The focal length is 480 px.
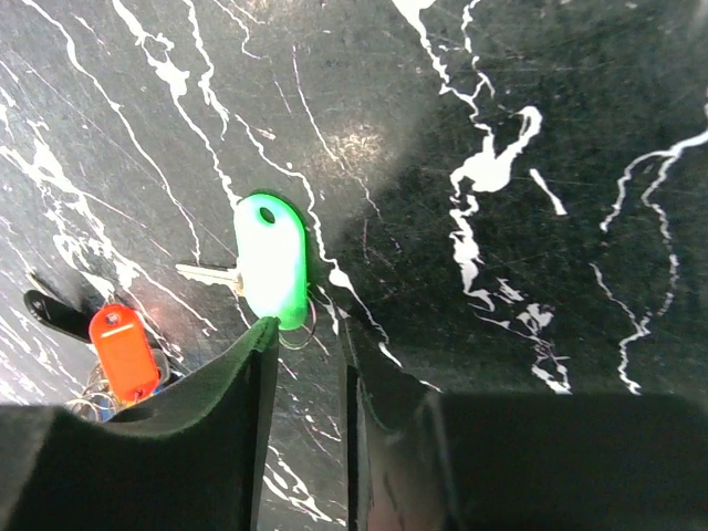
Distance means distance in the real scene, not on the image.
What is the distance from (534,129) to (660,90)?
0.76 inches

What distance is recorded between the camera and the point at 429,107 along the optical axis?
9.5cm

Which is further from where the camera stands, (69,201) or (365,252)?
(69,201)

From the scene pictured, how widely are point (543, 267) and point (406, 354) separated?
5.5cm

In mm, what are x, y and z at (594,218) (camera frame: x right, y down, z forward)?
(46, -9, 94)

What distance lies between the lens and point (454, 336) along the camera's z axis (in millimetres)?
133

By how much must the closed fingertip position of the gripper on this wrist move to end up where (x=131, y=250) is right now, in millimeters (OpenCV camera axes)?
(-73, -25, 38)

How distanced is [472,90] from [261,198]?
0.064 metres

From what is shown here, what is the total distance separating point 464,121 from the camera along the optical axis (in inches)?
3.67

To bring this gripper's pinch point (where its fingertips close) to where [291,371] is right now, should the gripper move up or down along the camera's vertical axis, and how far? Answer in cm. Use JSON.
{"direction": "down", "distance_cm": 2.2}

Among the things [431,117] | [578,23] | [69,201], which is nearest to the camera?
[578,23]

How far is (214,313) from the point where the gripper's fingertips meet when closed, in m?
0.055

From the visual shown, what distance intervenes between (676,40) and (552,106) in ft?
0.062

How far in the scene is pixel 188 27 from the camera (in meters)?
0.108

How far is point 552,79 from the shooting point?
3.23 inches

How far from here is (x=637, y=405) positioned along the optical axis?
0.113ft

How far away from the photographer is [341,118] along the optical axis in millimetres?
105

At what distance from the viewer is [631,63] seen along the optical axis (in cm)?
7.6

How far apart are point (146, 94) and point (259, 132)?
3.7cm

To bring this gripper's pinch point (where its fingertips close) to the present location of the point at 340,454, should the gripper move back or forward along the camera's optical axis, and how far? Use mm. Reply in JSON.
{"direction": "forward", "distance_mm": 67}

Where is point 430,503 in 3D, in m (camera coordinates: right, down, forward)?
(0.006, 0.020, 0.040)

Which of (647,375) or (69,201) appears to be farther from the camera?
(69,201)

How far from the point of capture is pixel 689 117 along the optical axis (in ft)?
0.253

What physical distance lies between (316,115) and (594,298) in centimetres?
7.3

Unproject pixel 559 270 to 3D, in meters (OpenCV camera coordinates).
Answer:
(0.044, 0.001, 0.105)

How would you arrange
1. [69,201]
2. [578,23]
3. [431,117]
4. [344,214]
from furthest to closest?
1. [69,201]
2. [344,214]
3. [431,117]
4. [578,23]

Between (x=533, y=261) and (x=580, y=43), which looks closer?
(x=580, y=43)
